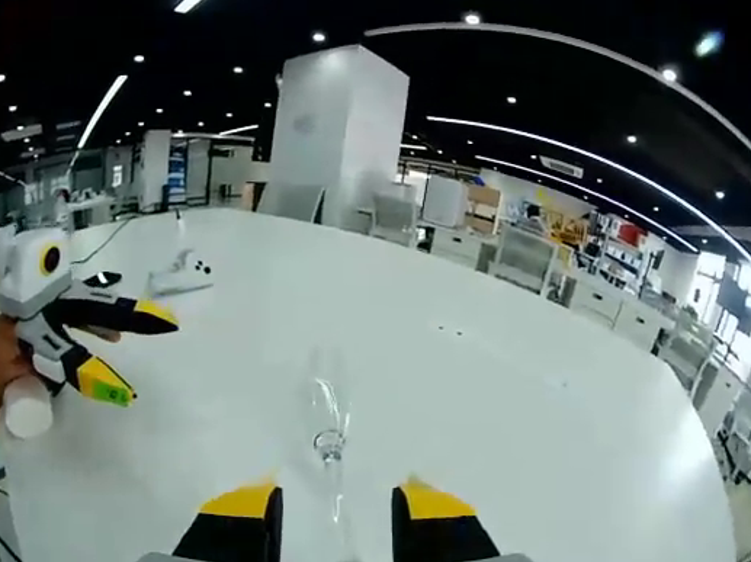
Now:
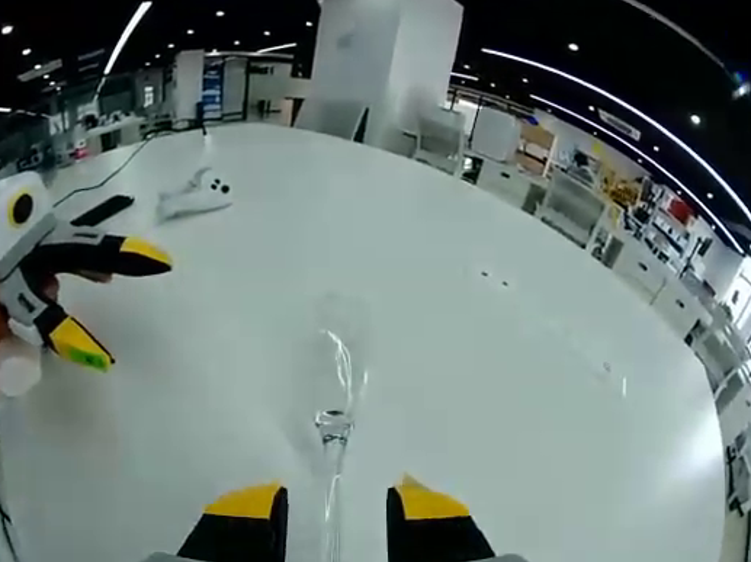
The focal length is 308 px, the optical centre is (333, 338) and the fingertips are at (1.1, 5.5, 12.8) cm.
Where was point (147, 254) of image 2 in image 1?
[157, 315]
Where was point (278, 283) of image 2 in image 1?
[264, 346]
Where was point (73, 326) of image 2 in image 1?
[98, 363]
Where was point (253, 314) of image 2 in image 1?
[245, 370]
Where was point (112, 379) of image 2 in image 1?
[120, 422]
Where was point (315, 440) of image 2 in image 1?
[314, 461]
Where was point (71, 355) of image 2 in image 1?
[95, 390]
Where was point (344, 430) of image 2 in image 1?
[339, 449]
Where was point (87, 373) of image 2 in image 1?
[101, 414]
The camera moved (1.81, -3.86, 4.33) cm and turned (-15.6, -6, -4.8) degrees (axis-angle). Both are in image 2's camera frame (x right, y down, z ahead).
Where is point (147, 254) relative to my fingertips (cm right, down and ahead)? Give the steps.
Same point in image 1: (157, 315)
Lens distortion: too large to triangulate
Depth by eye: about 20.8 cm
Right of the camera: about -14.9 cm
Down from the camera: about -6.7 cm
Offset = (right, down, depth) - fingertips = (-14.9, -6.7, 20.8) - (1.1, 5.5, 12.8) = (-16.0, -12.2, 8.0) cm
Is that point where the fingertips would close? no
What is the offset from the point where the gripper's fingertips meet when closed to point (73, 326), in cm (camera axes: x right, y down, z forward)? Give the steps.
Same point in image 1: (98, 363)
Lens distortion: too large to triangulate
Depth by eye: about 15.2 cm
Right of the camera: about -17.5 cm
Down from the camera: about -0.9 cm
Offset = (right, down, depth) - fingertips = (-17.5, -0.9, 15.2) - (1.1, 5.5, 12.8) = (-18.6, -6.4, 2.4) cm
Is that point where the fingertips would close? no
